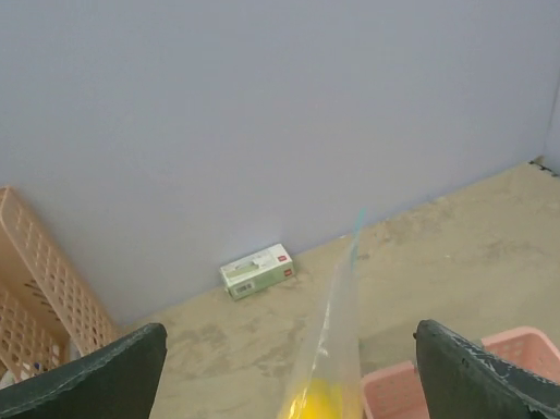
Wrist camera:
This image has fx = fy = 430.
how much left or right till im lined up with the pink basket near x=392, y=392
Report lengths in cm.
Just about 9.8 cm to the right.
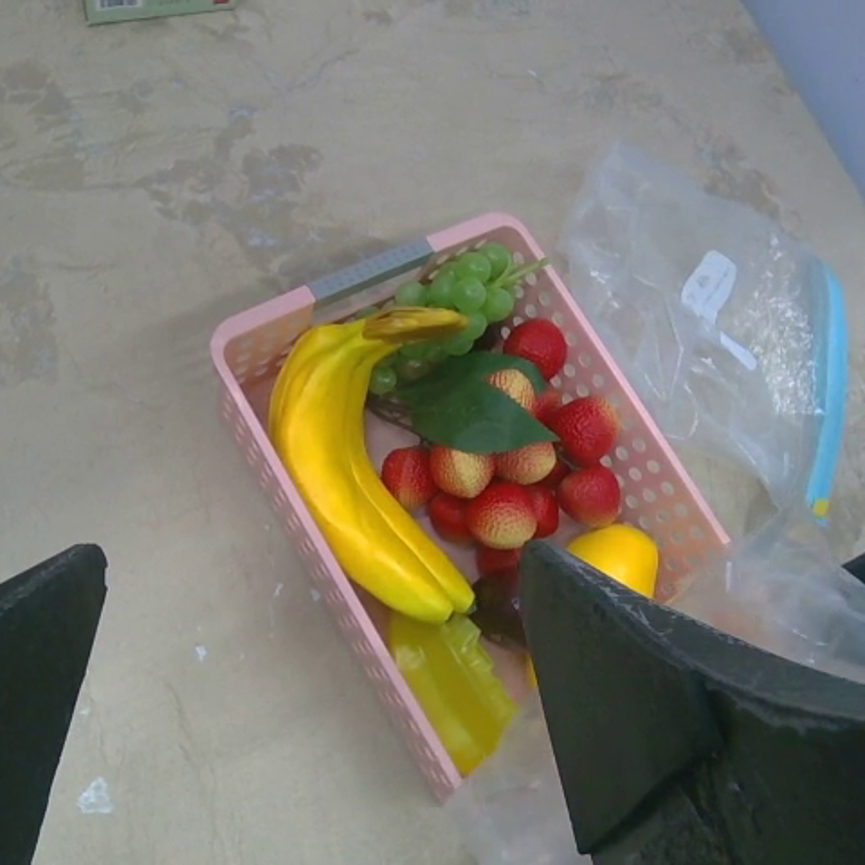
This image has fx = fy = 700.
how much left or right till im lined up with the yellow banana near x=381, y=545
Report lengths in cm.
Just about 2.6 cm to the right.
